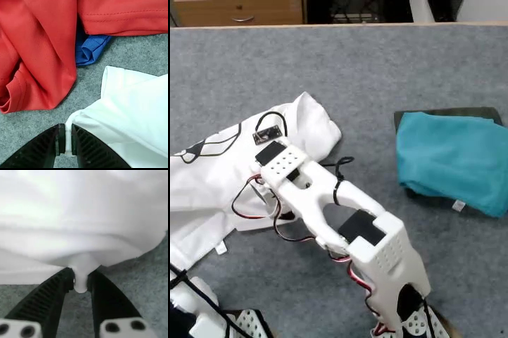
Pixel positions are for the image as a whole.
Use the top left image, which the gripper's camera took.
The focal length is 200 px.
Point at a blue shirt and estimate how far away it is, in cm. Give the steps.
Position in the image: (89, 50)
Endpoints: (78, 65), (92, 35)
Size in the image = √((92 - 78)² + (65 - 35)²) = 33 px
Real size ≈ 3.1 cm
Depth = focal length · real size / size in the image = 200 · 3.1 / 33 = 18.8 cm
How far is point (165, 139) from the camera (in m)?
0.161
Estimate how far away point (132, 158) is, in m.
0.170
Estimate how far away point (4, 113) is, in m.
0.185
